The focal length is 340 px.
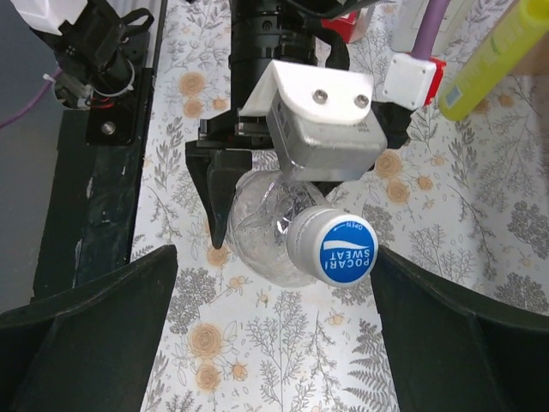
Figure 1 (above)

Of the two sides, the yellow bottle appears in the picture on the right.
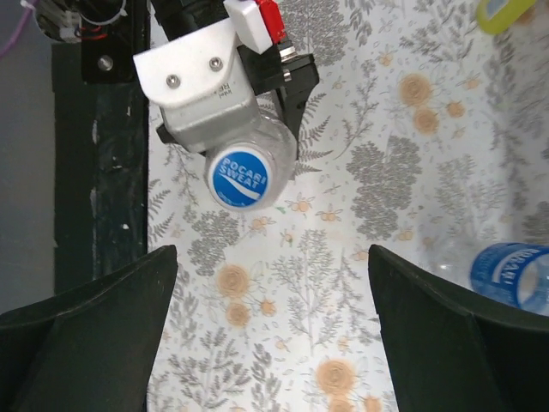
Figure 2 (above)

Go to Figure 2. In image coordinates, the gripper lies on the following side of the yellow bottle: left.
